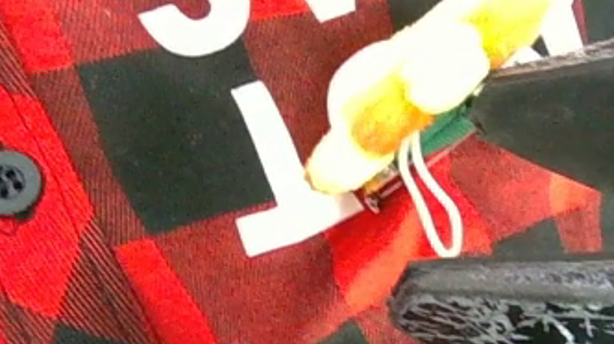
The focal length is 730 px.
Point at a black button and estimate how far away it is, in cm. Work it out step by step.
Pixel: (8, 182)
Edge pixels: (7, 150), (7, 215)
Size in the image = 215 - 150 = 65 px
Physical size ≈ 1.2 cm
Depth = focal length · physical size / size in the image = 730 · 1.2 / 65 = 13.5 cm
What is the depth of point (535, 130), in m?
0.135
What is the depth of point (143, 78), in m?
0.146
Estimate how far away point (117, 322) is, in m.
0.141
